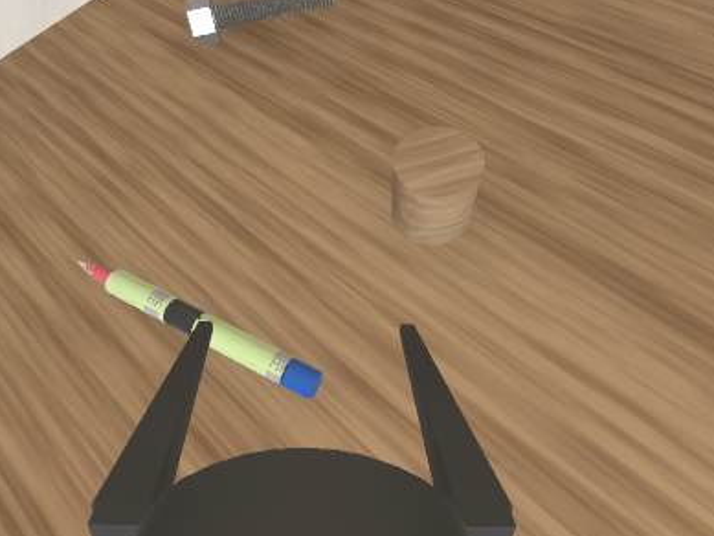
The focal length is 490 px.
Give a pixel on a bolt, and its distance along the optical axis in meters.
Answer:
(245, 11), 0.298 meters

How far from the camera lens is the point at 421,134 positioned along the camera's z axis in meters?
0.21

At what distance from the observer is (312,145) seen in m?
0.26

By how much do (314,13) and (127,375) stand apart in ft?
0.83

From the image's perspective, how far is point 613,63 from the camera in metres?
0.28

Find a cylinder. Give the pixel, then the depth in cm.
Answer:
[435, 184], 19.9 cm

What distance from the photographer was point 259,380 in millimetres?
205

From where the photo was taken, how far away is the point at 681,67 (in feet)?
0.90

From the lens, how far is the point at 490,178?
0.810 feet

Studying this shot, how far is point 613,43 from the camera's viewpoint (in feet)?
0.94

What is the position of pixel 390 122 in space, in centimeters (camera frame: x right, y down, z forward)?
(1.7, -8.1, 26.8)

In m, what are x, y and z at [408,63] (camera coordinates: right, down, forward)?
(0.029, -0.122, 0.289)

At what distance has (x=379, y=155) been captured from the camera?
25.8cm

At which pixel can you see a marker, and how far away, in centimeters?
[223, 333], 20.2 centimeters
